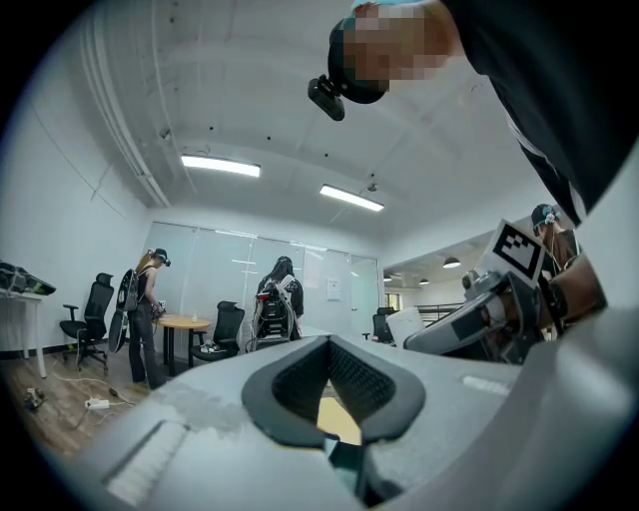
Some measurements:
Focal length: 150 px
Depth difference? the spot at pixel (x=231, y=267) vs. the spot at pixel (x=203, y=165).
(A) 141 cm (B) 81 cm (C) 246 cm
(B)
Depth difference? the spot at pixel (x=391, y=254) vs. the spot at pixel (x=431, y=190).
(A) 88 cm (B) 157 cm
(A)
